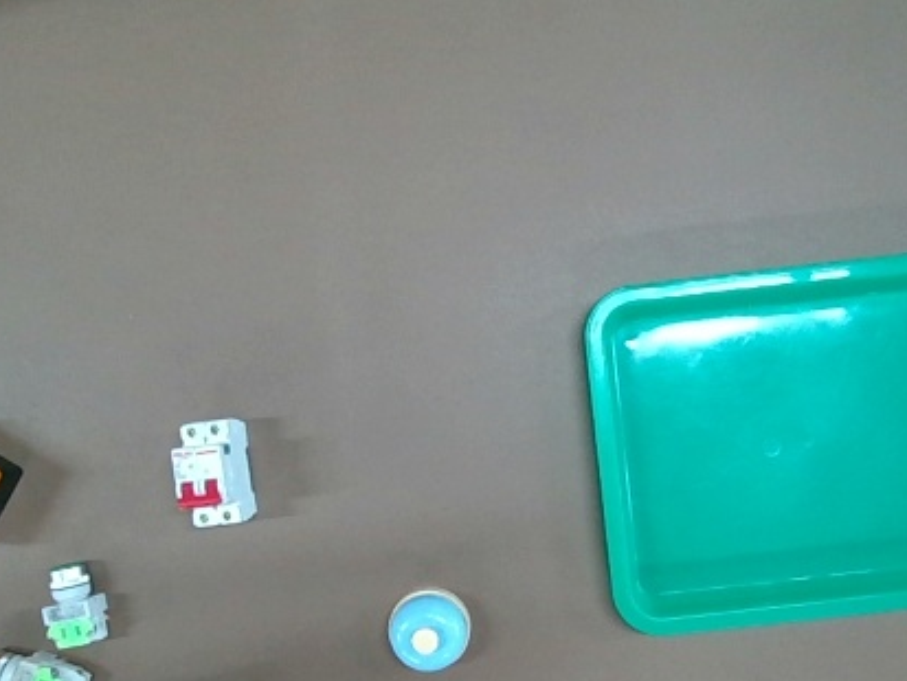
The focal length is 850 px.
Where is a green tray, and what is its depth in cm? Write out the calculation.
Position in the image: (822, 431)
Edge pixels: (802, 266), (842, 615)
Span in pixels = sqrt((842 - 802)^2 + (615 - 266)^2) = 351 px
True span ≈ 26.4 cm
Depth = focal length * true span / span in pixels = 850 * 26.4 / 351 = 63.9 cm
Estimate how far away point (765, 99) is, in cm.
64.4
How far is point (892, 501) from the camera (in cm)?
66.0
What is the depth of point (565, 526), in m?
0.670
